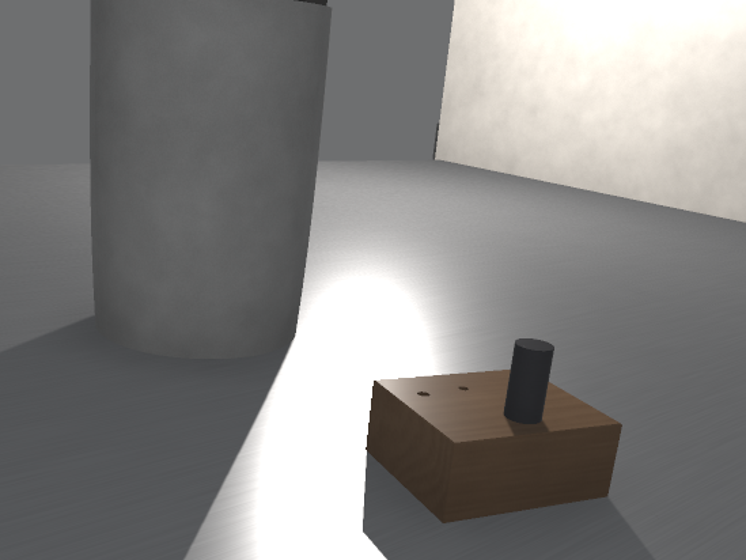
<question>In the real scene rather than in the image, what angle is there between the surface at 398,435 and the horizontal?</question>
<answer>Around 90°</answer>
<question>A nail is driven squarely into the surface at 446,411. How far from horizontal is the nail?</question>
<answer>Around 90°</answer>
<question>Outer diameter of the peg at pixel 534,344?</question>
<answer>Around 1.5 cm</answer>
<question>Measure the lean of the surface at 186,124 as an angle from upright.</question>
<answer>Around 1°</answer>
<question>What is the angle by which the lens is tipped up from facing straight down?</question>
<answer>Around 76°</answer>
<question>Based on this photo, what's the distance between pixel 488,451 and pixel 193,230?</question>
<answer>Around 19.5 cm</answer>
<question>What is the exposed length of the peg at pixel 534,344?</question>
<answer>Around 2.9 cm</answer>
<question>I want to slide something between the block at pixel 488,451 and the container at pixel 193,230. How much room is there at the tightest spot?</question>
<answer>Around 11.7 cm</answer>
